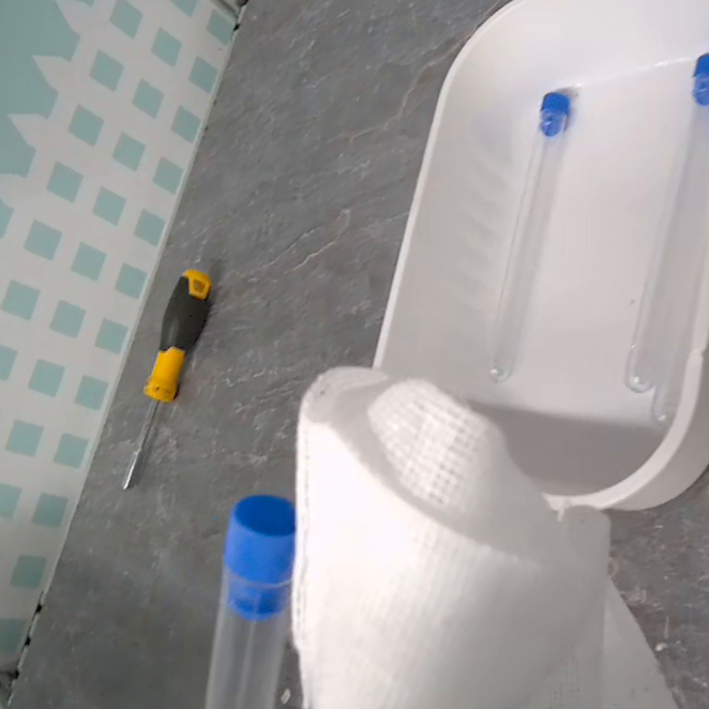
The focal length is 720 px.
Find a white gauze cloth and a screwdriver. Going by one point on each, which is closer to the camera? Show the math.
White gauze cloth: at (449, 582), depth ~ 7.1 cm
Screwdriver: at (185, 314), depth ~ 61.2 cm
Depths: 7.1 < 61.2
Answer: white gauze cloth
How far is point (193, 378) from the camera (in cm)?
61.4
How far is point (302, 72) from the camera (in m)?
0.650
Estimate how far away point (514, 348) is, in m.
0.397
